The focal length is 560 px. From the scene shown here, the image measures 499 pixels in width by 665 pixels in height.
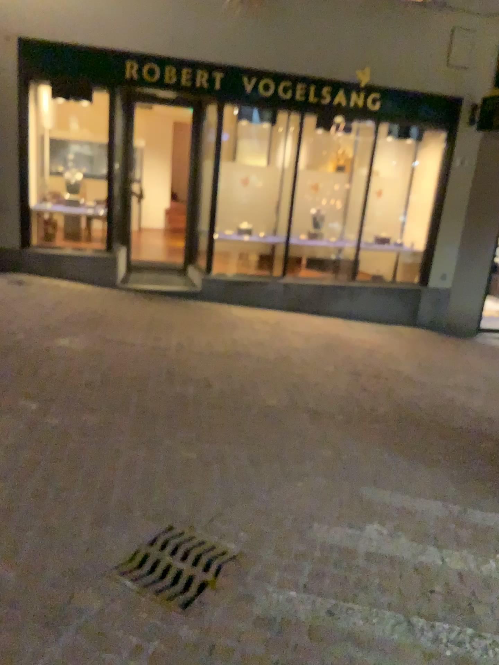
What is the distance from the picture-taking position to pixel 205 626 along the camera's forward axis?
199 centimetres

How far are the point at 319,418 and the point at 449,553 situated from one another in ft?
6.02

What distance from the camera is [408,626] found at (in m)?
2.13

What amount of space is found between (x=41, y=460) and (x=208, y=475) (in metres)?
0.91

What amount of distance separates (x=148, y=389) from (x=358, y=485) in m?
1.84

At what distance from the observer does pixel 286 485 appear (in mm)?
3236

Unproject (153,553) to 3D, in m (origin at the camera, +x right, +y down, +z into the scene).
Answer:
(-0.41, 0.98, 2.39)

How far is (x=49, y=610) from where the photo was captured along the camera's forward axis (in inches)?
76.6

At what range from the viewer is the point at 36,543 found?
230 cm

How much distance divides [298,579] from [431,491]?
1.53 m

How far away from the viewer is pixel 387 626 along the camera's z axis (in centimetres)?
212

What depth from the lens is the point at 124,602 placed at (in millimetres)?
2059

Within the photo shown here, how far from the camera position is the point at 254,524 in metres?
2.76

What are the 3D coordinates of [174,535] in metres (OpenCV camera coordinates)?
(-0.34, 0.96, 2.56)

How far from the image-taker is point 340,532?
280cm

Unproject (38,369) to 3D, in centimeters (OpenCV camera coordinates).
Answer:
(-165, 34, 439)
